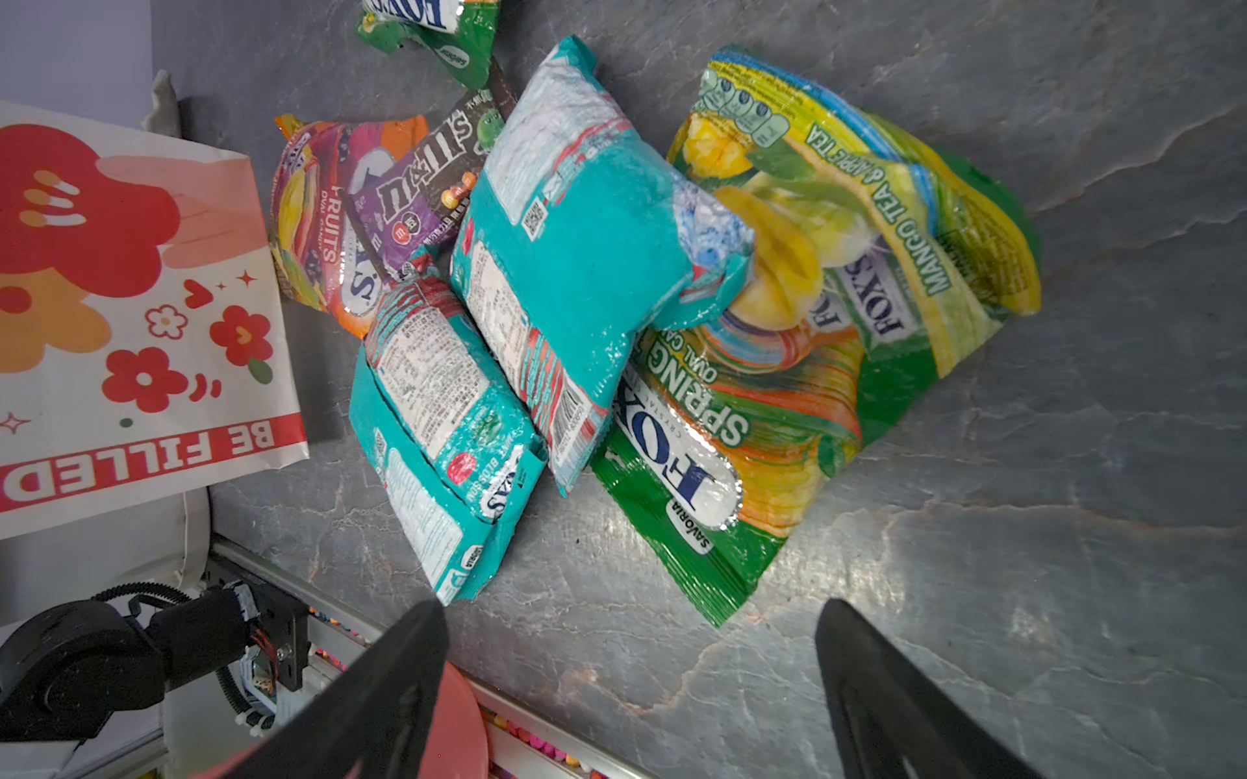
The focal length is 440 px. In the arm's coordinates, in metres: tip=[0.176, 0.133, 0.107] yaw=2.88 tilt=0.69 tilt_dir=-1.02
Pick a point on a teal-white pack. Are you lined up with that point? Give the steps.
Teal-white pack: at (439, 420)
Where the gripper would land if it went straight down: (729, 523)
Offset right in the image ≈ -0.130 m
Offset up in the image ≈ 0.029 m
Image right, in the arm's axes = (cos(yaw), sin(yaw)) = (cos(2.88), sin(2.88)) = (-0.966, 0.259)
Image up, in the arm's axes = (-sin(yaw), cos(yaw)) = (-0.259, -0.966)
Move = offset right * image right + offset up * image up = -0.130 * (-0.966, 0.259) + 0.029 * (-0.259, -0.966) = (0.118, -0.062) m
New position = tip + move = (0.176, 0.133) + (0.118, -0.062) = (0.294, 0.071) m
Distance to move = sqrt(0.118^2 + (-0.062)^2) = 0.133 m
Lined up (within 0.02 m)? 0.133 >= 0.02, so no
